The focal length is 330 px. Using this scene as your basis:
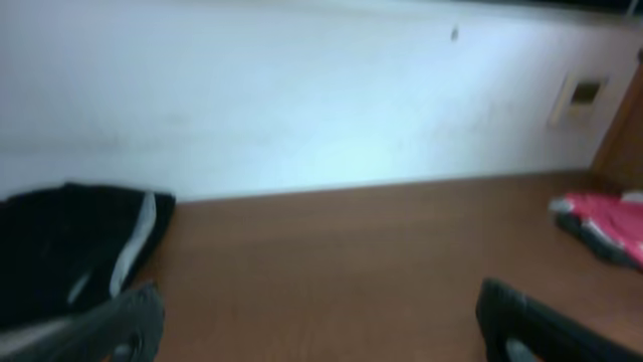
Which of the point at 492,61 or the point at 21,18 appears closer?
the point at 21,18

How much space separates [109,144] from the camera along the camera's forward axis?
0.562 meters

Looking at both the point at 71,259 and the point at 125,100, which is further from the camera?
the point at 125,100

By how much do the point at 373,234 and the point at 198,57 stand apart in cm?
42.5

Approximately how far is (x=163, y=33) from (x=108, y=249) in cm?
33.0

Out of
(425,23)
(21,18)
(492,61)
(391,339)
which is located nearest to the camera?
(391,339)

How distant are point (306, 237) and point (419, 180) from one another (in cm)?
35.7

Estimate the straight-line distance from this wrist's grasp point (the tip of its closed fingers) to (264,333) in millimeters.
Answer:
354

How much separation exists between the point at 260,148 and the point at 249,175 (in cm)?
6.4

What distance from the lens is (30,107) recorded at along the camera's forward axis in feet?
1.651

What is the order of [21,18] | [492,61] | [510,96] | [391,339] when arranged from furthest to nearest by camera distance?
[510,96] → [492,61] → [21,18] → [391,339]

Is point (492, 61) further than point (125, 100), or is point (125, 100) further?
point (492, 61)

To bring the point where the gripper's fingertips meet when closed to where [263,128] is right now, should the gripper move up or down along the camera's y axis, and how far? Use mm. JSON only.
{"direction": "up", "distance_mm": 136}

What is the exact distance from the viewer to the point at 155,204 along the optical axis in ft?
1.796

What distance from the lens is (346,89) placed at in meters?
0.631

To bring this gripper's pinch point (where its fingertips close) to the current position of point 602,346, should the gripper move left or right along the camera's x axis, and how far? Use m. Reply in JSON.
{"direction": "right", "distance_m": 0.051}

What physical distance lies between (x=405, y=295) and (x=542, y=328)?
43.6 centimetres

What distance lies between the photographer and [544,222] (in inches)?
26.40

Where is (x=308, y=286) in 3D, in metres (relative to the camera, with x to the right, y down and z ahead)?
(-0.020, 0.153, 0.478)

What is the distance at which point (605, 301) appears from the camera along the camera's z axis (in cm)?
49.3

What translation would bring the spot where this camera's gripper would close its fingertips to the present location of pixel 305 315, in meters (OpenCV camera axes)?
(-0.021, 0.144, 0.338)

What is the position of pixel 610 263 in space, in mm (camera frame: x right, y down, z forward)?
(509, 145, 570)

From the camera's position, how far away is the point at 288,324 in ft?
1.376

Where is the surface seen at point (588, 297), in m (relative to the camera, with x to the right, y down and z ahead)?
(0.409, 0.177, 0.497)

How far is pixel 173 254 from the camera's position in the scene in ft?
1.686

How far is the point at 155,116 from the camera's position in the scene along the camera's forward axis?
559mm

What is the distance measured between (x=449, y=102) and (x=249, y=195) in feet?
1.561
